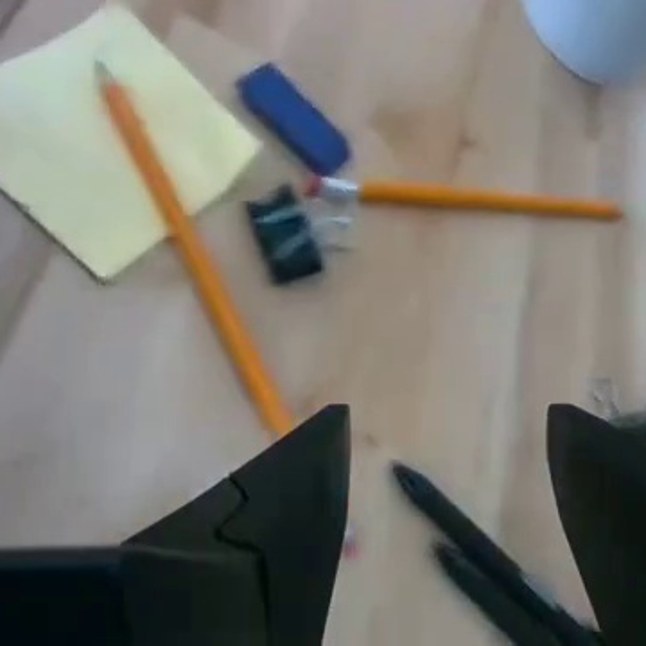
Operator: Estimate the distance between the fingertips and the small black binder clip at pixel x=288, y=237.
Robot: 12.3 cm
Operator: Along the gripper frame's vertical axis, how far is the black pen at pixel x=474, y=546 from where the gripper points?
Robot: down: 8.9 cm
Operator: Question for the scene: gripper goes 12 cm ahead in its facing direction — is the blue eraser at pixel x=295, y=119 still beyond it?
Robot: yep
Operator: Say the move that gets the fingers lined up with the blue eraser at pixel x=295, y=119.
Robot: left: 5.2 cm; up: 5.5 cm
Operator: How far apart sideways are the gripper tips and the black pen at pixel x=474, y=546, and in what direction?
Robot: right: 1.7 cm
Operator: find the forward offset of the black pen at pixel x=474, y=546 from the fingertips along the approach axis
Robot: 7.3 cm
